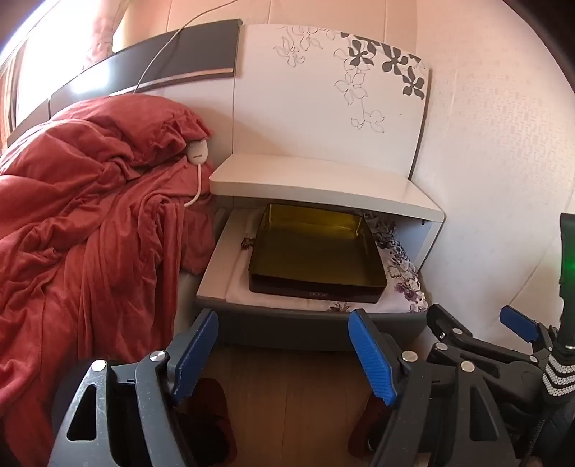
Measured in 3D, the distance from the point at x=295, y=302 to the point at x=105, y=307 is 37.2 centimetres.
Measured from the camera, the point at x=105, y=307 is 23.6 centimetres away.
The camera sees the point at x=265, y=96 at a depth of 56.7 centimetres.
